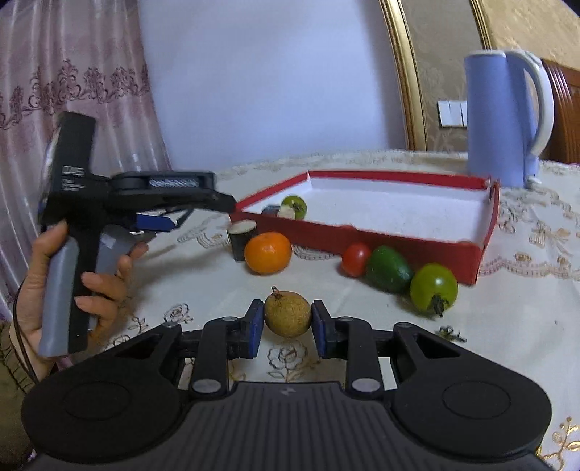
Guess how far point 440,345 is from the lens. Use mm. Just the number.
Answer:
70
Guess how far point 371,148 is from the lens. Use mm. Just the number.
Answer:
1001
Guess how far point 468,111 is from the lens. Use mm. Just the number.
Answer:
364
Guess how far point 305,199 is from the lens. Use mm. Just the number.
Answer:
437
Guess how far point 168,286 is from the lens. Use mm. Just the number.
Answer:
270
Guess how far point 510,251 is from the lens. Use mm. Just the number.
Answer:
189
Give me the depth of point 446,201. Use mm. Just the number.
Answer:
311
